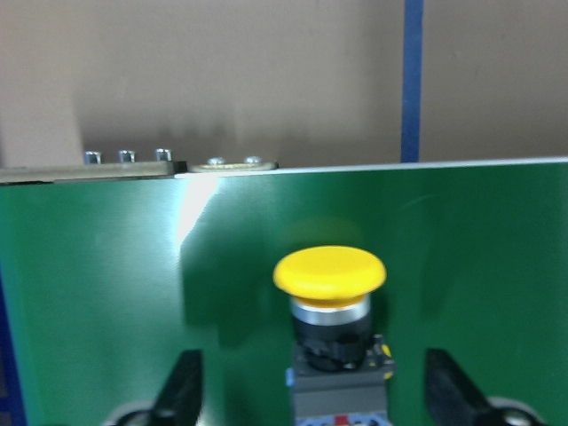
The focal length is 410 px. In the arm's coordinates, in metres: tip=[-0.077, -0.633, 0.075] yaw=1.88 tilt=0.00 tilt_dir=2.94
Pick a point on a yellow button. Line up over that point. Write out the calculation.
Yellow button: pixel (326, 272)
Where the gripper would land: (318, 362)
Gap right in the image ≈ 0.003 m
Gap up in the image ≈ 0.037 m
Image right, in the arm's axes = (cos(yaw), sin(yaw)) = (cos(1.88), sin(1.88)) = (-0.304, 0.953)
Image up, in the arm's axes = (-sin(yaw), cos(yaw)) = (-0.953, -0.304)
Move = gap right × image right + gap up × image up = 0.003 × (-0.304, 0.953) + 0.037 × (-0.953, -0.304) = (-0.036, -0.008) m
New position = tip + move = (-0.077, -0.633) + (-0.036, -0.008) = (-0.113, -0.641) m
Length of the move = √((-0.036)² + (-0.008)²) = 0.037 m
Already lined up (within 0.02 m)? 0.037 ≥ 0.02, so no
